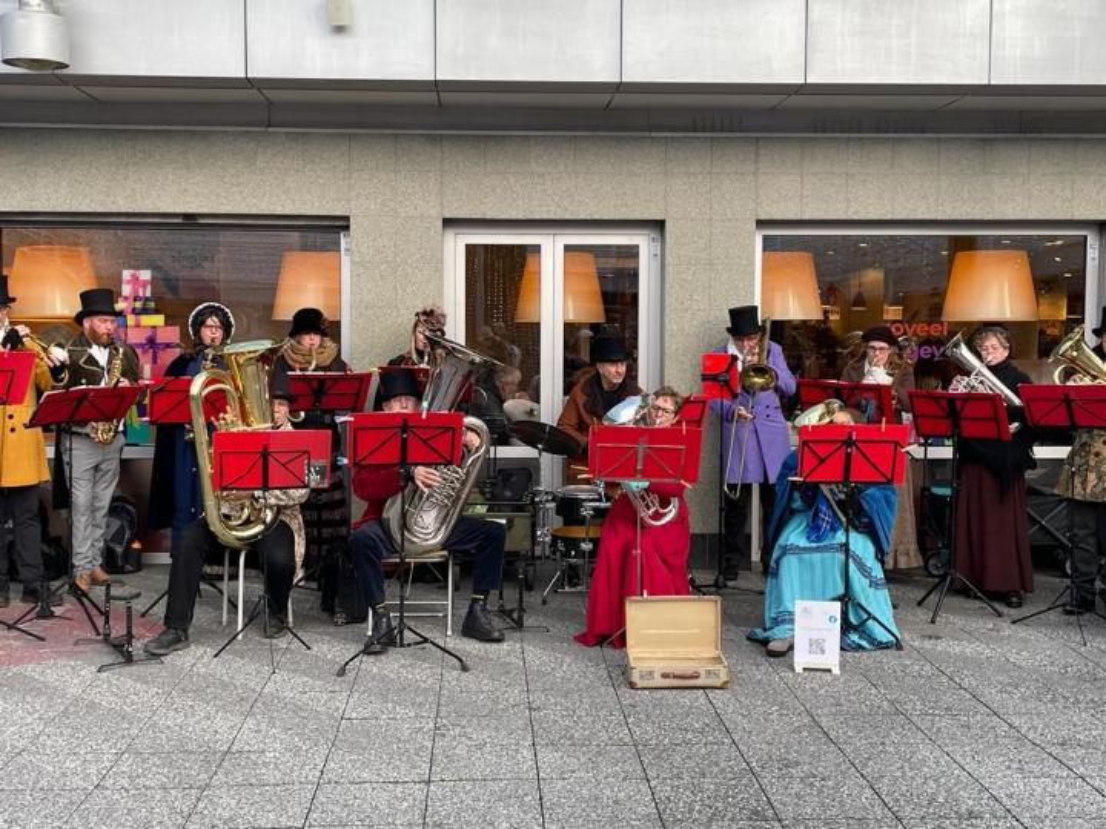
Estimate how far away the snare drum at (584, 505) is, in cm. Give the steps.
Opposite edges: (554, 505), (608, 505)
True span ≈ 38.4 cm
Span in the image = 608 - 554 = 54 px
Focal length ≈ 1230 px
Depth = focal length · true span / span in the image = 1230 · 38.4 / 54 = 874.7 cm
